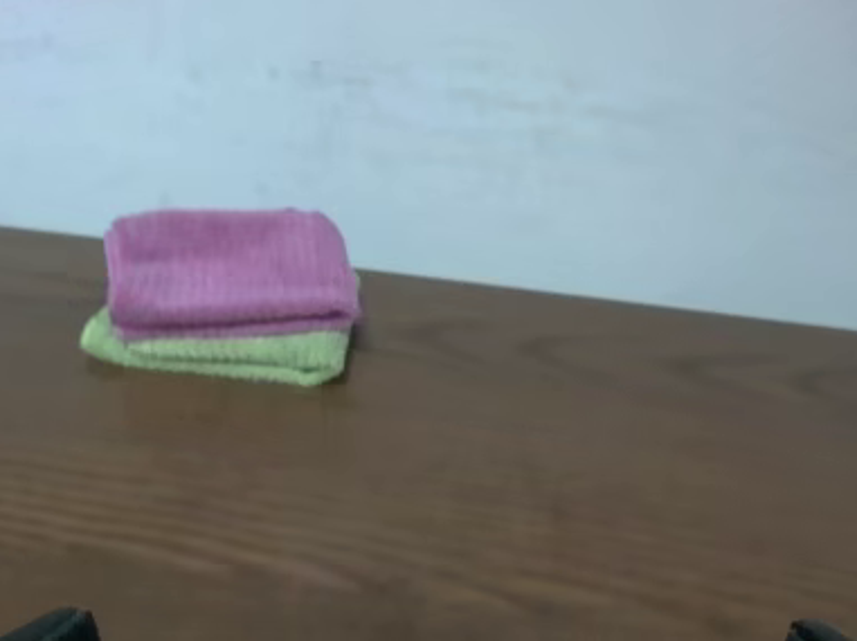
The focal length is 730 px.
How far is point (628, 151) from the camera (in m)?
0.600
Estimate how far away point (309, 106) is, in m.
0.607
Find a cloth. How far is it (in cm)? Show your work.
Position in the image: (280, 358)
Endpoints: (81, 335), (346, 360)
Span in pixels = sqrt((346 - 81)**2 + (360 - 335)**2) = 266 px
Actual span ~ 16.9 cm
Distance = focal length * actual span / span in pixels = 730 * 16.9 / 266 = 46.4 cm
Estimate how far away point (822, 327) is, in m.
0.624
